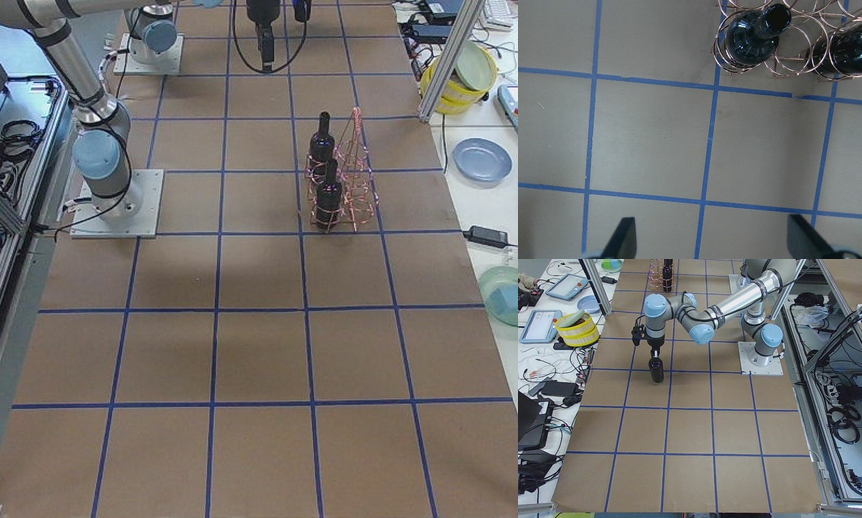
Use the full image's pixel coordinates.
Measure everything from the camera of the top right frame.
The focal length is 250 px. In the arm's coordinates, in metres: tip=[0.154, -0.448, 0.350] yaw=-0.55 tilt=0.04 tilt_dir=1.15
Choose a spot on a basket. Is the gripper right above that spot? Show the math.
Basket: at (792, 52)
Spot straight below the gripper: (698, 148)
Gap right in the picture ≈ 0.189 m
Gap up in the picture ≈ 0.191 m
Picture right, in the arm's axes = (cos(yaw), sin(yaw)) = (cos(-0.55), sin(-0.55)) = (0.853, -0.523)
Picture up, in the arm's axes = (-sin(yaw), cos(yaw)) = (0.523, 0.853)
Move = gap right * picture right + gap up * picture up = 0.189 * (0.853, -0.523) + 0.191 * (0.523, 0.853) = (0.261, 0.064) m
Target = tip + move = (0.154, -0.448) + (0.261, 0.064) = (0.415, -0.384) m
Distance to move = sqrt(0.261^2 + 0.064^2) = 0.269 m
Lined up (within 0.02 m)? 0.269 >= 0.02, so no
